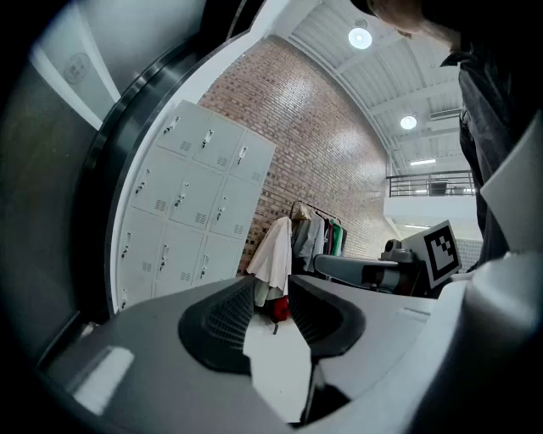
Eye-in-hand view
Comparing how far the surface at [253, 228] and the surface at [219, 186] are from the camera, the farther is the surface at [253, 228].
Behind the lockers at [191, 212], at a greater camera distance, sits the surface at [355, 152], by 1.92 metres.
The depth of the surface at [338, 130] is 2.35 metres.
